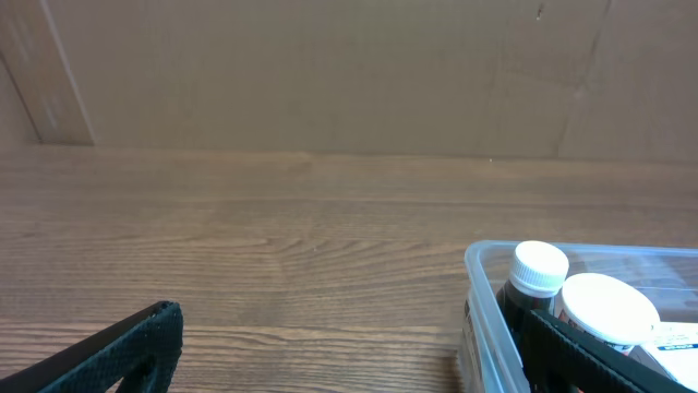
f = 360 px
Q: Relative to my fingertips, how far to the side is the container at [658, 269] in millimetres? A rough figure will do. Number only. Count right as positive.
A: 217
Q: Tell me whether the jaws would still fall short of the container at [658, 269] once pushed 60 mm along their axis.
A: Yes
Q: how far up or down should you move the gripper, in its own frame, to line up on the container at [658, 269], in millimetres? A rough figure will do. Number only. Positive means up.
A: -82
